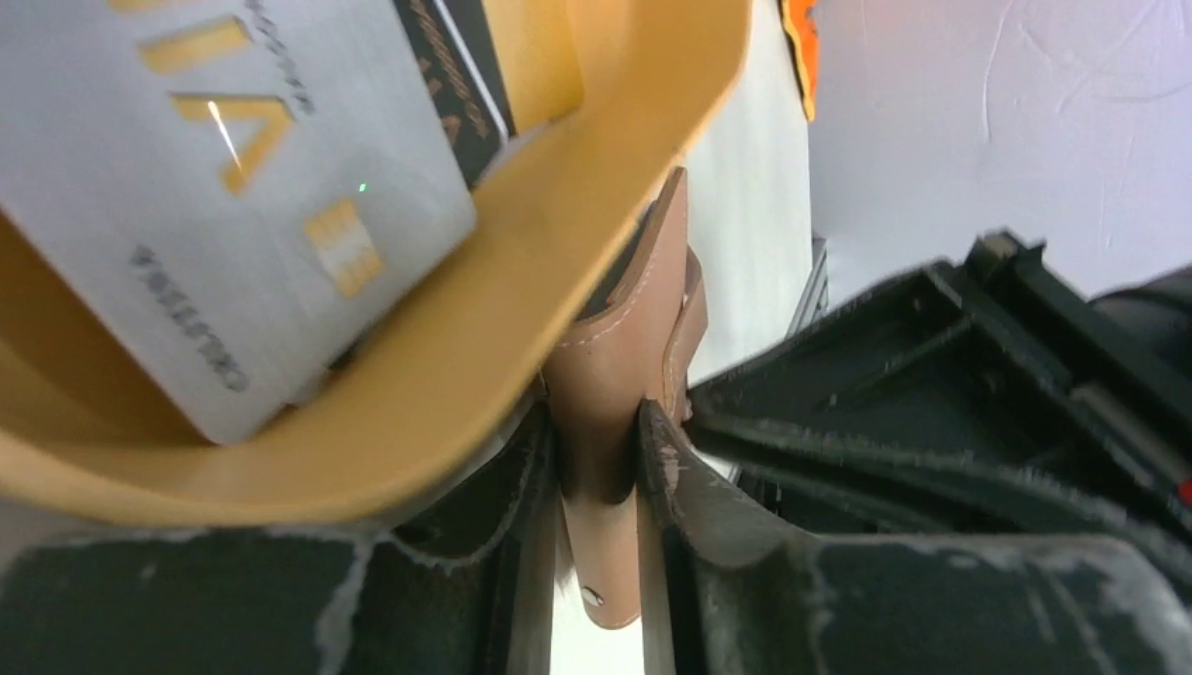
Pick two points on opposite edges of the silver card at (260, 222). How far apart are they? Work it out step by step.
Actual size ≈ 5.7 cm
Edge pixels: (13, 222), (473, 222)
Size in pixels = 473 − 13 = 460 px
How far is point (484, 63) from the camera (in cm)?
11.8
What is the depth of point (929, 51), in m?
0.505
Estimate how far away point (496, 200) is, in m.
0.121
